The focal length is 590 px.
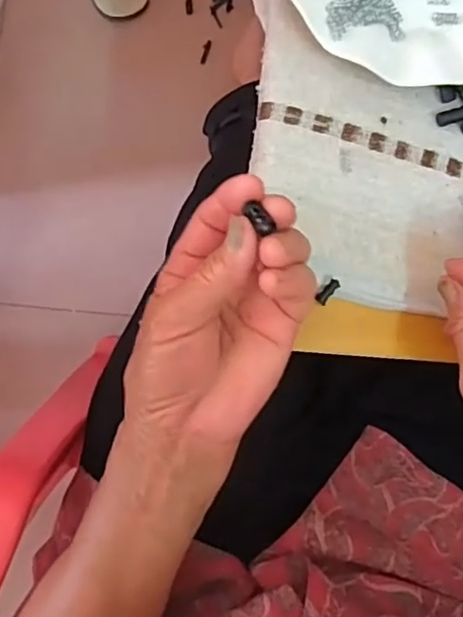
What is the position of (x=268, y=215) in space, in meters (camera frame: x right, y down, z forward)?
(0.017, -0.043, 0.264)

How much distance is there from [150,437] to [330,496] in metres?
0.189

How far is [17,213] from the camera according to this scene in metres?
0.863

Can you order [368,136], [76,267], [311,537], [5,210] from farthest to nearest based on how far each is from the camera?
[76,267] > [5,210] > [311,537] > [368,136]

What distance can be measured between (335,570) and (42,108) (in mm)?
709

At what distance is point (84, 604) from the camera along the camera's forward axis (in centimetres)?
32.6

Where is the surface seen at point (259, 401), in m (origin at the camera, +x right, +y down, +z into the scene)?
(0.014, 0.045, 0.300)

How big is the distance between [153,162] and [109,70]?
0.150 m

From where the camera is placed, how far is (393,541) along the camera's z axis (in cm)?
42.3

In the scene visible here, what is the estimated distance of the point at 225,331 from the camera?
1.001 ft

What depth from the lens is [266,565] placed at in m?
0.397

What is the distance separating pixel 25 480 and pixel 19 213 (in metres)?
0.572

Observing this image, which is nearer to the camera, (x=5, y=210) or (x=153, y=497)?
(x=153, y=497)

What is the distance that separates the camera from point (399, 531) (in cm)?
42.9

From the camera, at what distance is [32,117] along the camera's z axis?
2.727ft

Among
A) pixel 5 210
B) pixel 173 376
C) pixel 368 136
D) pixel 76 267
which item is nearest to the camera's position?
pixel 173 376

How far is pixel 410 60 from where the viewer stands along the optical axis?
332mm

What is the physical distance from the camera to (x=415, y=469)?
0.430 m

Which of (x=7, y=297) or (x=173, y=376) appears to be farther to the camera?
(x=7, y=297)

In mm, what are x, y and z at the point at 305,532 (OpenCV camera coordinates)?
(50, 146, 408)

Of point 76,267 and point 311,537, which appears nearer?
point 311,537

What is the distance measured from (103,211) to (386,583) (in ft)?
2.281

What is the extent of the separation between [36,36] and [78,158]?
0.176m
